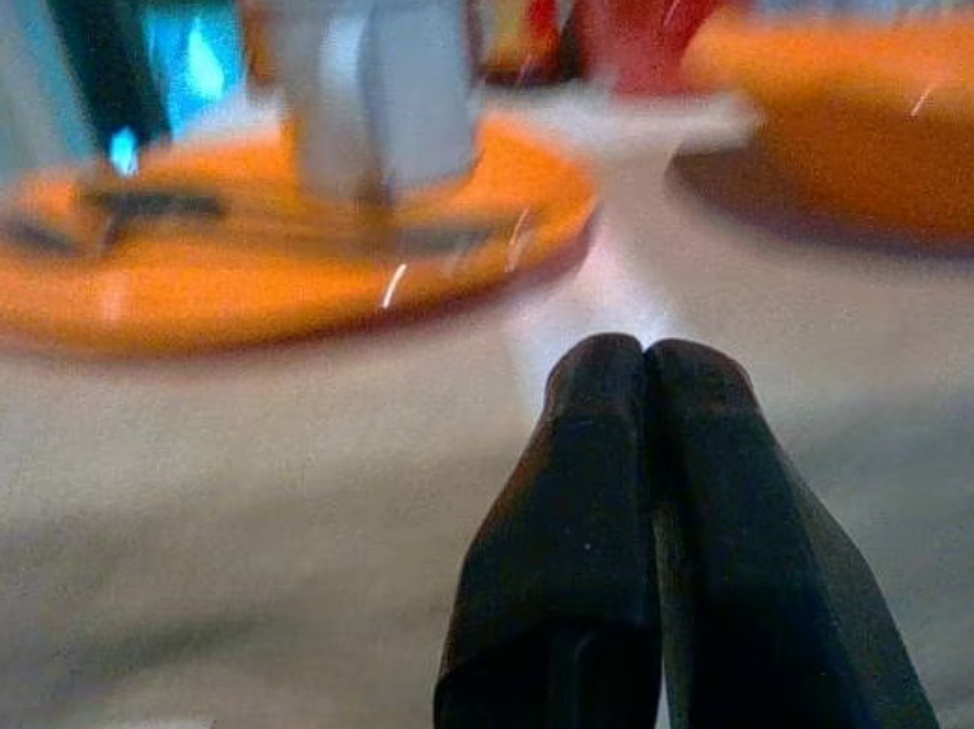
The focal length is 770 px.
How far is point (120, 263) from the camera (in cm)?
23.1
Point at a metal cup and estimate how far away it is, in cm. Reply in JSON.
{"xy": [364, 36], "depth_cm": 26.9}
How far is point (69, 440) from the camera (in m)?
0.164
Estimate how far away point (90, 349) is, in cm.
19.5
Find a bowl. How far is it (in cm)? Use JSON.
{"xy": [655, 27], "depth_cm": 45.3}
